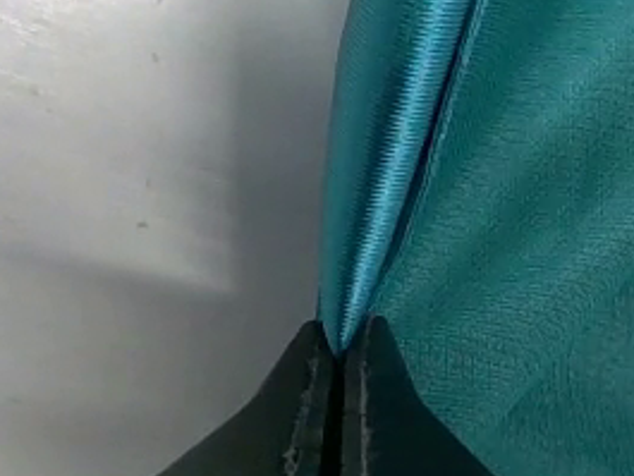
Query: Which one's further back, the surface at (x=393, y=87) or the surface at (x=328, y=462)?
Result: surface at (x=393, y=87)
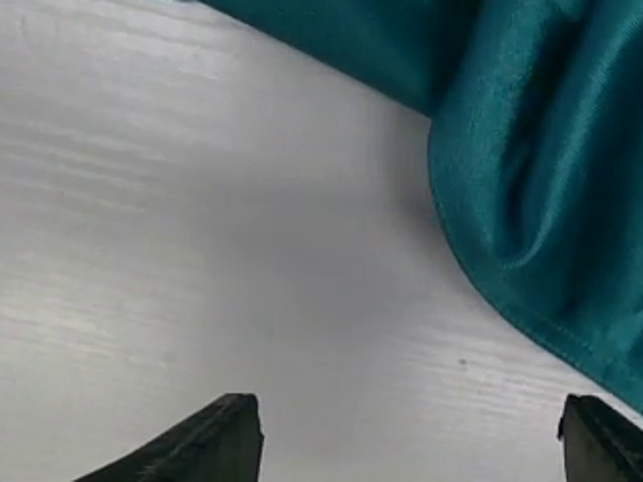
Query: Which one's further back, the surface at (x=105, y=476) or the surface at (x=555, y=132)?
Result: surface at (x=555, y=132)
